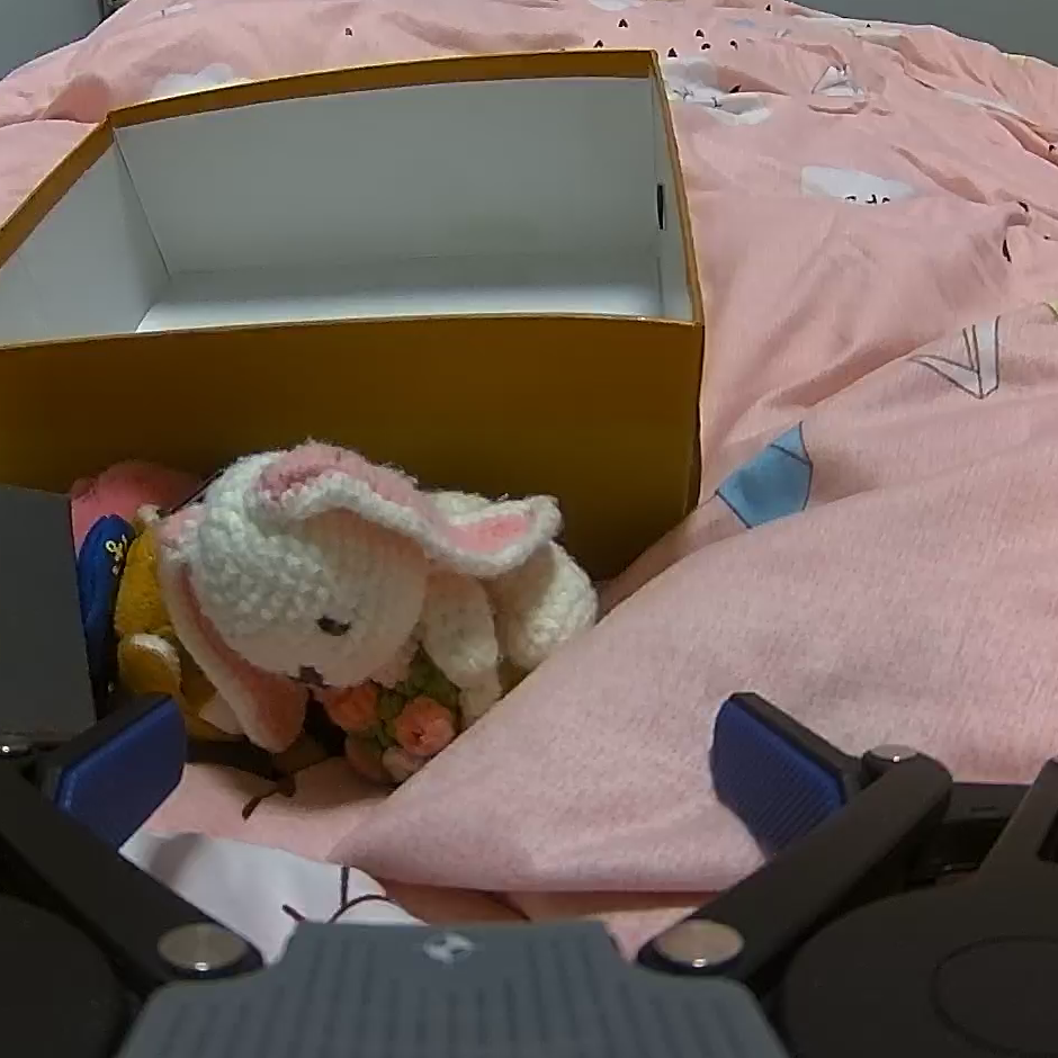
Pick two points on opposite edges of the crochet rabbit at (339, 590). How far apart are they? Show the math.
Real size ≈ 10.5 cm
Edge pixels: (170, 616), (567, 556)
Apparent size = sqrt((567 - 170)^2 + (616 - 556)^2) = 402 px
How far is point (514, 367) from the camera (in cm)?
23.2
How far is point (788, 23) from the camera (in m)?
0.898
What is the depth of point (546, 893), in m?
0.141
